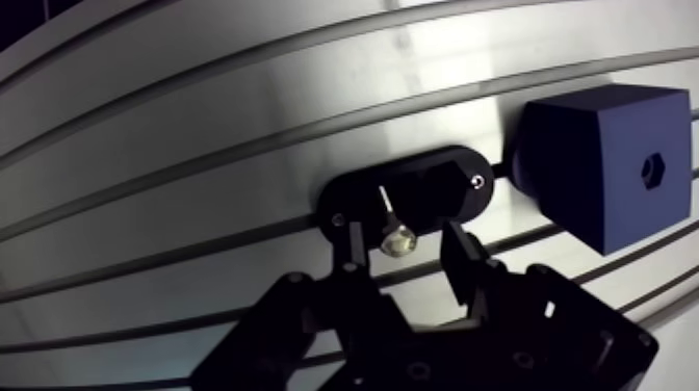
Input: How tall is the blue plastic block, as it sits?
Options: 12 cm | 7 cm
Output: 7 cm
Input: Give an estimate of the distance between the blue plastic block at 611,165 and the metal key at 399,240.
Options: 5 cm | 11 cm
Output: 11 cm
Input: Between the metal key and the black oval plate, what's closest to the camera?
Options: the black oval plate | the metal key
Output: the metal key
